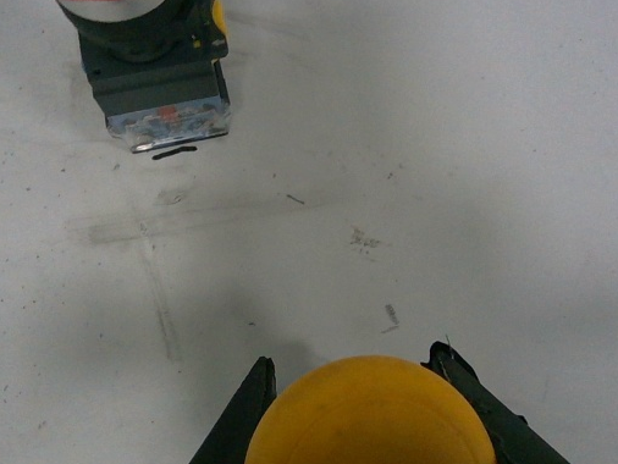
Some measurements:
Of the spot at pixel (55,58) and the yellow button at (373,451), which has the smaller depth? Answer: the yellow button at (373,451)
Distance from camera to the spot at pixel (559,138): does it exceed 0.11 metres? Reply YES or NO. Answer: YES
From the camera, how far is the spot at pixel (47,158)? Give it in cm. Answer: 15.5 centimetres
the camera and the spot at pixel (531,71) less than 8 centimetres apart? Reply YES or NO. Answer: NO
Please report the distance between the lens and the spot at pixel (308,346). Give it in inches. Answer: 5.7 inches
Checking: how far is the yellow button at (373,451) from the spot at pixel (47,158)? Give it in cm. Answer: 14.0 centimetres
